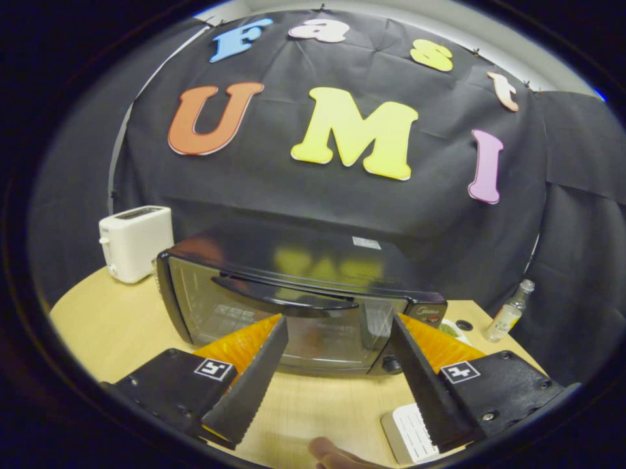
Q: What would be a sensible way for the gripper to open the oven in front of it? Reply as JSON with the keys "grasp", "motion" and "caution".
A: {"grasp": "close the jaws around the dark bar handle along the top of the door", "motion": "pull outward and let the door swing down gently", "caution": "avoid pressing on the glass, and keep the space in front of the door clear"}
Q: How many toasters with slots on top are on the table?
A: There is one toaster with a slot on top.
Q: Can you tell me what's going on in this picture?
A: A two-jawed gripper is held in front of a black toaster oven on a light wooden table, with a white toaster to the left, a bottle to the right, and colourful letters on a black curtain behind.
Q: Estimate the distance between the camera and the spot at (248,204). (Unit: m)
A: 0.566
